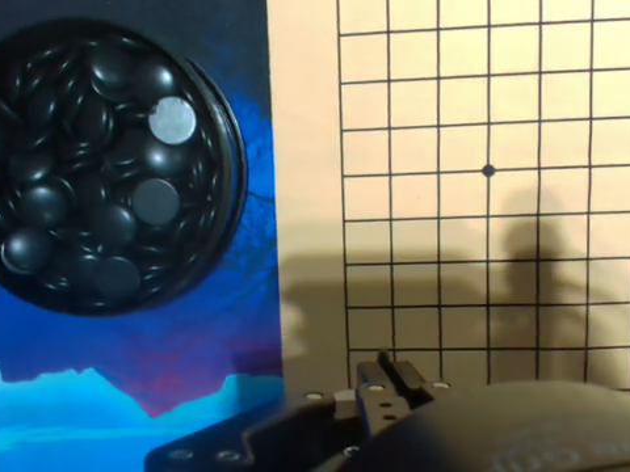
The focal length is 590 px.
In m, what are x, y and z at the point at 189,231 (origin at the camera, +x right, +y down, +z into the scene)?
(-0.056, -0.002, 0.260)

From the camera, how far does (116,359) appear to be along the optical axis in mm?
318

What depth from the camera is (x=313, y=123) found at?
0.296m

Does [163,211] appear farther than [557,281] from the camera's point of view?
No

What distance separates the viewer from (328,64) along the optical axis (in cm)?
29.2

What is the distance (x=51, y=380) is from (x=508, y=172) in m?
0.265

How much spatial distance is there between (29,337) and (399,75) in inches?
9.42

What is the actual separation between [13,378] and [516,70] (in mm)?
307

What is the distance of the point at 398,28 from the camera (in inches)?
11.37

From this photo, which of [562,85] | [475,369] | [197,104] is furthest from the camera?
[475,369]

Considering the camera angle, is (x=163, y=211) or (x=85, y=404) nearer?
(x=163, y=211)

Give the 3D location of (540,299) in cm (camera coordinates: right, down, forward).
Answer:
(11.2, 3.2, 30.4)

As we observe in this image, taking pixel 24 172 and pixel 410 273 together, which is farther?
pixel 410 273

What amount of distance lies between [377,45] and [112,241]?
0.156 meters

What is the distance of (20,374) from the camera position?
321mm

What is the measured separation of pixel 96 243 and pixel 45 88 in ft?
0.235

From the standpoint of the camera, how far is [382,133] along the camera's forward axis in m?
0.296

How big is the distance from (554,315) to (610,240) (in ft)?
0.148

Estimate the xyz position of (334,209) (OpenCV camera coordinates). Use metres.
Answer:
(0.010, -0.014, 0.302)

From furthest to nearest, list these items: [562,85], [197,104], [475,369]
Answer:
[475,369]
[562,85]
[197,104]

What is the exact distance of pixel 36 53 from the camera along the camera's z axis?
0.255 m

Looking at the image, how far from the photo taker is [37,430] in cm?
32.5

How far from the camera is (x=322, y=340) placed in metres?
0.311
